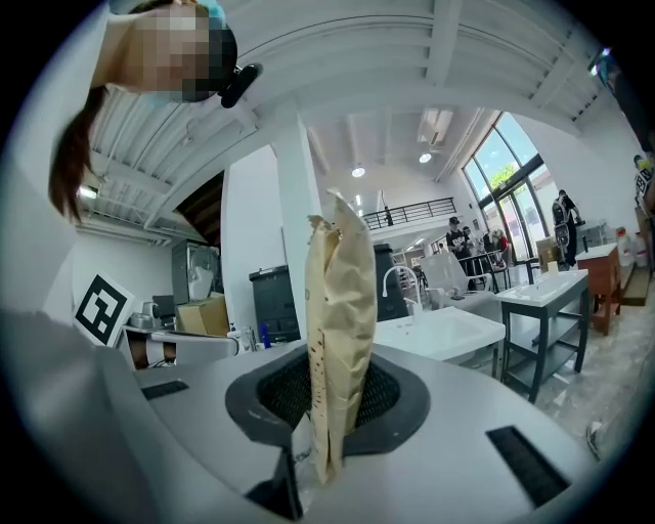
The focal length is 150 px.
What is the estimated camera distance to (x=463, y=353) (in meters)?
0.42

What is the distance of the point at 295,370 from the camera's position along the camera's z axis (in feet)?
0.24

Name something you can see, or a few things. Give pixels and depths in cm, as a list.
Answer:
- tan paper packet [341, 306]: 7.2 cm

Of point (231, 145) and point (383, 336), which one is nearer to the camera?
point (383, 336)

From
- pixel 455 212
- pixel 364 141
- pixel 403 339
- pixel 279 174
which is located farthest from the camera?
pixel 455 212

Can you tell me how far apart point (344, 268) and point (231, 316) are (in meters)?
1.60

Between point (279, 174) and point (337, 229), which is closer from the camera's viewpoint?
point (337, 229)

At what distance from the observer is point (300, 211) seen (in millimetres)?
913

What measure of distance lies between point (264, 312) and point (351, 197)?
6.08 meters

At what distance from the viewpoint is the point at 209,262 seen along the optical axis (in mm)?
1950

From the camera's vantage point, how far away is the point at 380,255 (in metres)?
1.15

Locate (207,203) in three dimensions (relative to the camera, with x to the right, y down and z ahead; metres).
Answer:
(-1.995, -0.980, 2.042)

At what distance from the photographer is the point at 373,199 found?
610.6 centimetres

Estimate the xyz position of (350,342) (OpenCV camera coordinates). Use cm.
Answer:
(1.0, 3.9, 7.1)

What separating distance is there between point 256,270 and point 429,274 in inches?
73.26

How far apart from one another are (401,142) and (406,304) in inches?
236.88

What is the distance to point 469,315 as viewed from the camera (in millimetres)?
638

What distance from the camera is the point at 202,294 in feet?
5.64
